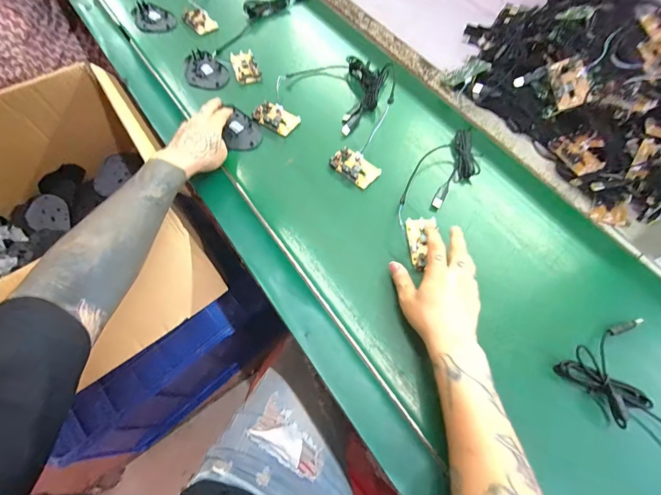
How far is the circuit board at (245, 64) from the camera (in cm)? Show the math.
Edge pixels: (240, 51), (251, 84)
Physical size: about 6.7 cm
Size in the image = sqrt((251 - 240)^2 + (84 - 51)^2) = 35 px
Focal length: about 330 px
Distance from the camera = focal length * physical size / size in the image = 330 * 6.7 / 35 = 63.2 cm
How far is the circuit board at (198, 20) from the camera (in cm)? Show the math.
Edge pixels: (187, 9), (210, 32)
Physical size: about 6.9 cm
Size in the image = sqrt((210 - 187)^2 + (32 - 9)^2) = 33 px
Distance from the camera = focal length * physical size / size in the image = 330 * 6.9 / 33 = 69.0 cm
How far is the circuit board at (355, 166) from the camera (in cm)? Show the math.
Edge pixels: (335, 152), (373, 181)
Physical size: about 7.6 cm
Size in the image = sqrt((373 - 335)^2 + (181 - 152)^2) = 48 px
Distance from the camera = focal length * physical size / size in the image = 330 * 7.6 / 48 = 52.2 cm
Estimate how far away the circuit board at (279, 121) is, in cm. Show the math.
Edge pixels: (257, 106), (295, 128)
Physical size: about 7.6 cm
Size in the image = sqrt((295 - 257)^2 + (128 - 106)^2) = 44 px
Distance from the camera = focal length * physical size / size in the image = 330 * 7.6 / 44 = 57.0 cm
